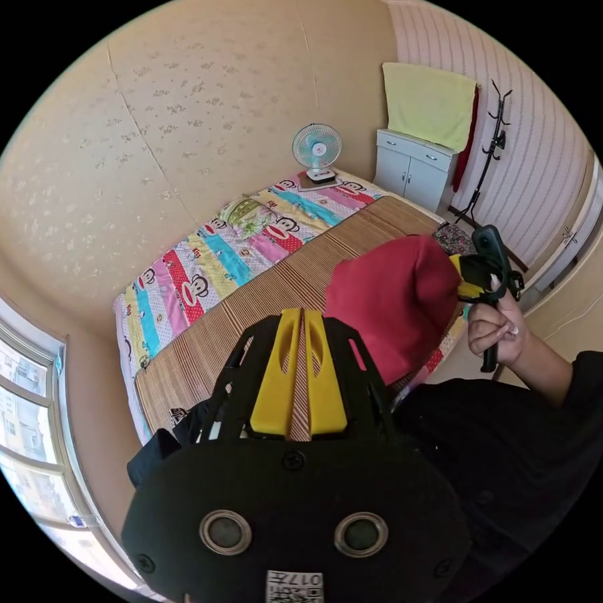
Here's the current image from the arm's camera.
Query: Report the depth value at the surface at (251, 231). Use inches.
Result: About 41.1 inches
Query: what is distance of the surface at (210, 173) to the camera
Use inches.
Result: About 38.2 inches
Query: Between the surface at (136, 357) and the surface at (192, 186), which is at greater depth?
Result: The surface at (192, 186)
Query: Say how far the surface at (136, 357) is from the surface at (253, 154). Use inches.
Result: About 56.9 inches
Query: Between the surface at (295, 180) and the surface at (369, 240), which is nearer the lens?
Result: The surface at (369, 240)
